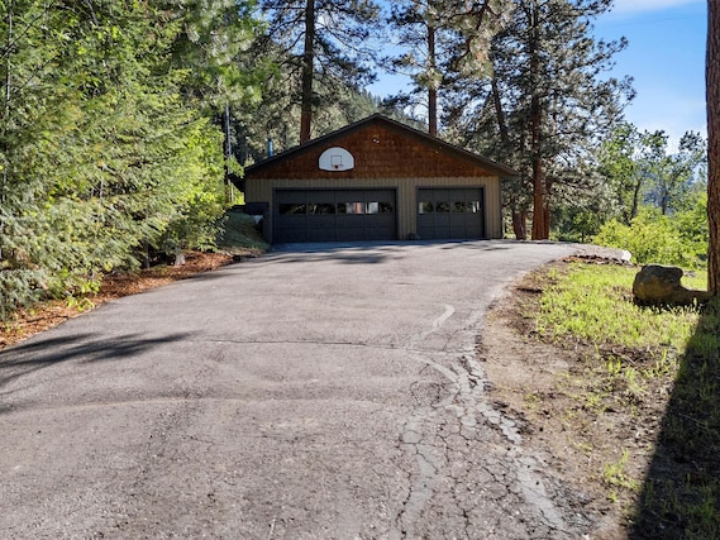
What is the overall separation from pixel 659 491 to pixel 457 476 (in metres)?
0.92

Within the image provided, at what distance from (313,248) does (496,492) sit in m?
13.6

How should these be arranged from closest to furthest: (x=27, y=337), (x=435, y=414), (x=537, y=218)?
(x=435, y=414)
(x=27, y=337)
(x=537, y=218)

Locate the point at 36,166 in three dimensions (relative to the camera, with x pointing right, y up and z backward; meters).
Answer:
(-3.23, 1.04, -5.07)

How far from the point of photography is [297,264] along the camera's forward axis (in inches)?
432

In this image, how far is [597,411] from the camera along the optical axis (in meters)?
3.30

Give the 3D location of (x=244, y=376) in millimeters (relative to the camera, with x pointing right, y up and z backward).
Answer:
(-894, -825, -3968)

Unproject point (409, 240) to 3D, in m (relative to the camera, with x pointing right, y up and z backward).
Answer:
(1.83, 1.08, -19.13)

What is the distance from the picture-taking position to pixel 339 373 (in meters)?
3.98

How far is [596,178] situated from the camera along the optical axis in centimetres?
2445

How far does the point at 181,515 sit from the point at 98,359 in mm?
2807

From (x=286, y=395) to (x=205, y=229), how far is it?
343 inches

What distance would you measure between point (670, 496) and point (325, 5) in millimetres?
24742

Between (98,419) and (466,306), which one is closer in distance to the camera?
(98,419)

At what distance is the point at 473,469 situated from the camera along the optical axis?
260 centimetres

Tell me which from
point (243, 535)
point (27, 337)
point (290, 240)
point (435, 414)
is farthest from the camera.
point (290, 240)

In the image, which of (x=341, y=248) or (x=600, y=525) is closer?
(x=600, y=525)

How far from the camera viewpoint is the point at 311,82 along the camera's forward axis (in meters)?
23.4

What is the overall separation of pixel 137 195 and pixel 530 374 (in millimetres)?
6394

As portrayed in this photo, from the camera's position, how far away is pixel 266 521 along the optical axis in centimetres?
217

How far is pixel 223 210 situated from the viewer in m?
11.9

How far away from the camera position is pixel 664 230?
75.3 ft

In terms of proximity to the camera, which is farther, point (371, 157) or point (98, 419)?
point (371, 157)
